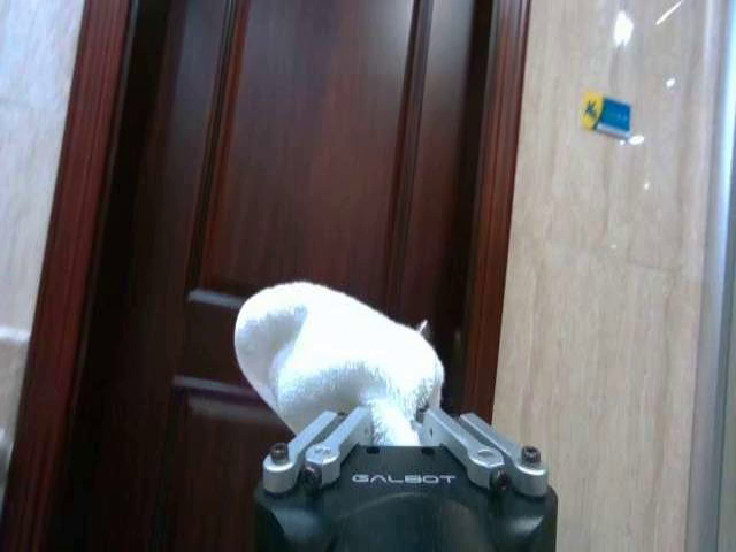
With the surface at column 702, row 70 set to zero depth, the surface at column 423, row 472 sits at -74.9 centimeters.
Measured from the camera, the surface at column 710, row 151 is 87.2 centimeters away.
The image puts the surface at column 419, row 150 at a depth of 84.7 centimeters.
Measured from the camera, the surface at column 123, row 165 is 68.0 centimeters away.
